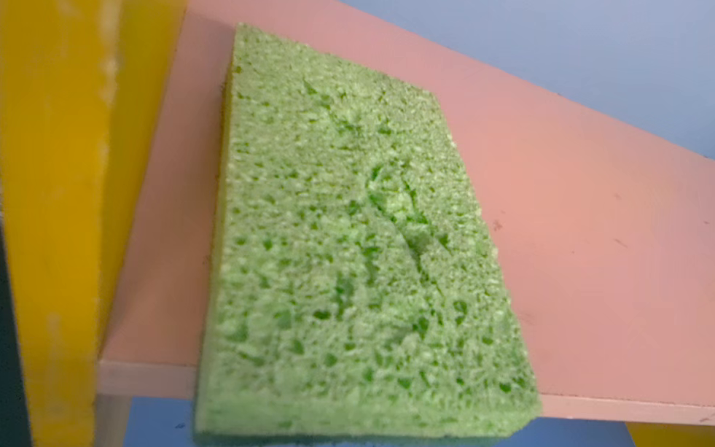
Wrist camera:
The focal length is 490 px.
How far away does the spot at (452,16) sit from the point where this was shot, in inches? 15.7 in
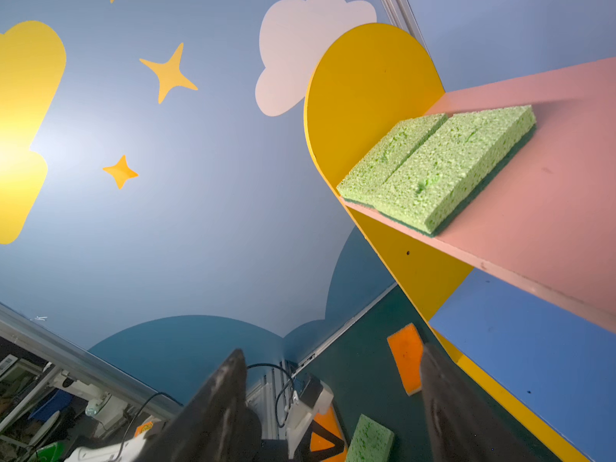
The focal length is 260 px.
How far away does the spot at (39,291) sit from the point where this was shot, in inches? 24.3 in
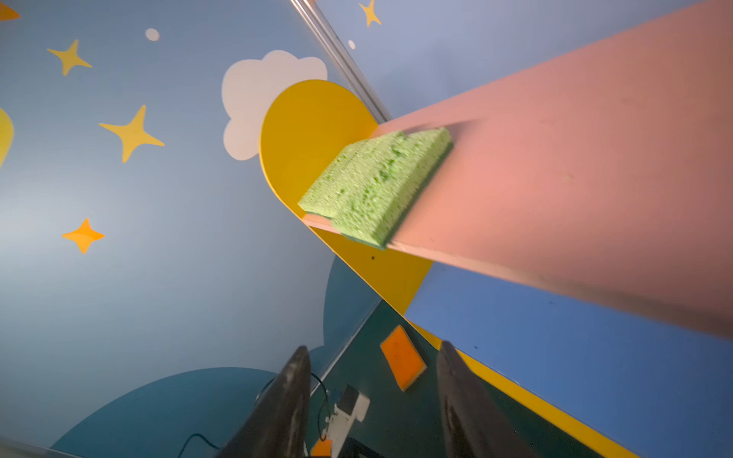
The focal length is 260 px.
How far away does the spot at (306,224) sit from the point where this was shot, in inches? 14.4 in
